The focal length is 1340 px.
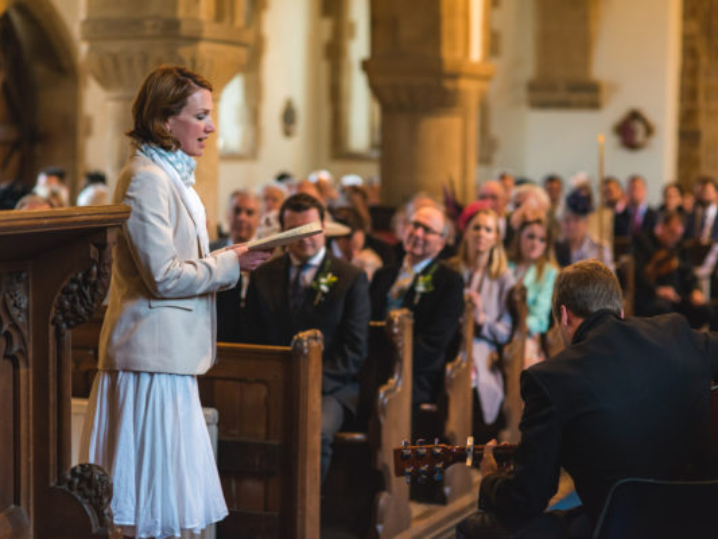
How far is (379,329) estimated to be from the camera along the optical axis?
602 cm

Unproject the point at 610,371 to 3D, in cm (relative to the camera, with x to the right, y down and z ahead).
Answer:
(63, 25, 335)

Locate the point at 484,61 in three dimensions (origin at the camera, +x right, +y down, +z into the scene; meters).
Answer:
(1.06, -1.75, 11.31)

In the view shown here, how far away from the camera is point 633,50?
669 inches

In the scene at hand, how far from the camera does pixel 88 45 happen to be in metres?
7.10

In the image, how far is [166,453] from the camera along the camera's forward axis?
3.71 meters

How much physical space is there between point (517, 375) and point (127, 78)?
8.56 ft

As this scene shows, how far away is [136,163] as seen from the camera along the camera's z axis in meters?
3.67

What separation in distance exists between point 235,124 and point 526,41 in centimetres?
431

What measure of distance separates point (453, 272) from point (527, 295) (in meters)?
1.17

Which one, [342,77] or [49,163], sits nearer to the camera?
[49,163]

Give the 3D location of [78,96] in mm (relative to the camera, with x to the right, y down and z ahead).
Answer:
(-2682, -1657, 12801)

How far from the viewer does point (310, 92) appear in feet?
58.1

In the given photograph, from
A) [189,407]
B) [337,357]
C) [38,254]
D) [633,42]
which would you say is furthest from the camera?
[633,42]

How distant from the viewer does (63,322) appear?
3186mm

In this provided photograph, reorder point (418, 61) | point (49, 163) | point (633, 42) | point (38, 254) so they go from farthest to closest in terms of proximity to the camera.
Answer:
point (633, 42)
point (49, 163)
point (418, 61)
point (38, 254)

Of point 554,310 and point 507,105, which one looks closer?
point 554,310

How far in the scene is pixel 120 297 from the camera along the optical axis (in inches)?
147

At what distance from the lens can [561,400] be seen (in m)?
3.31

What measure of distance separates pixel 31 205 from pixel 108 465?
3573 mm

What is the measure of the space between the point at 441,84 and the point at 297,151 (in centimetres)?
656

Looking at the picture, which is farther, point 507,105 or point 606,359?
point 507,105

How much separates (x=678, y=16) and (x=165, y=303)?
14915mm
